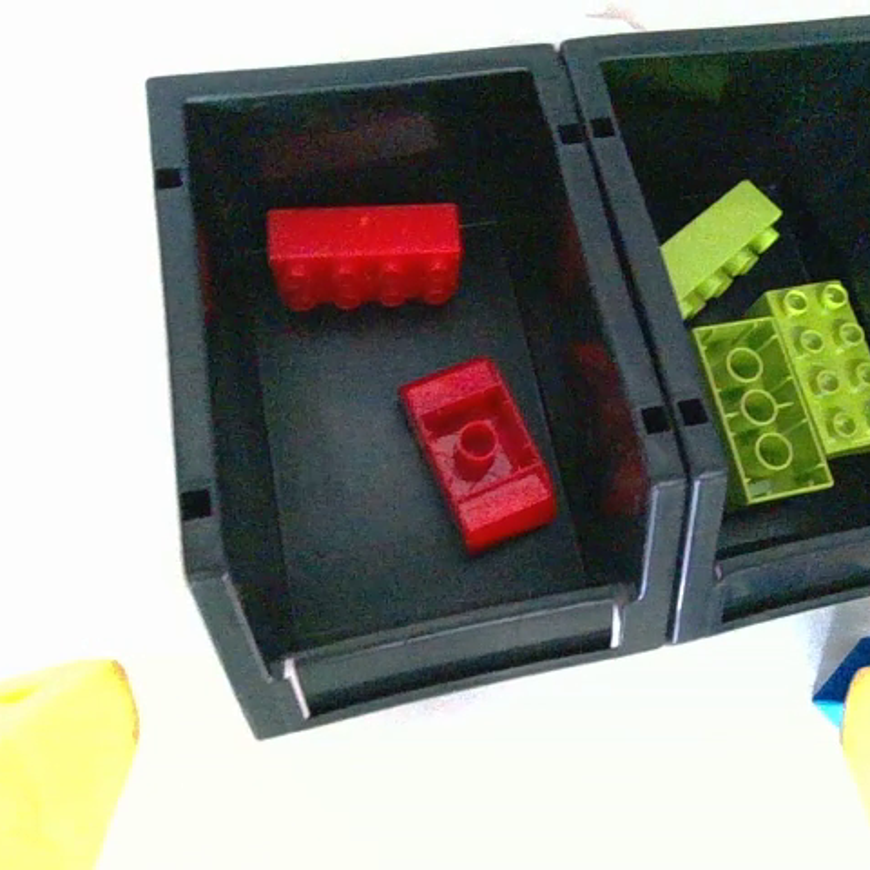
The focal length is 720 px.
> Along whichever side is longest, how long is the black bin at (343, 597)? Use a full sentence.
The estimated length of the black bin at (343, 597) is 18.2 cm.
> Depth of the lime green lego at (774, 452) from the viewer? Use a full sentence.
The image puts the lime green lego at (774, 452) at a depth of 24.7 cm.
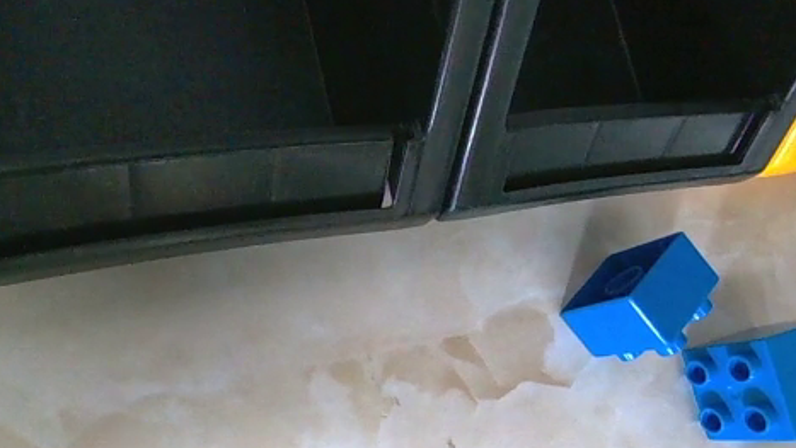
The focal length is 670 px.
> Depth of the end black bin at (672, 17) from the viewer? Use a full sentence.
The image puts the end black bin at (672, 17) at a depth of 22.4 cm.
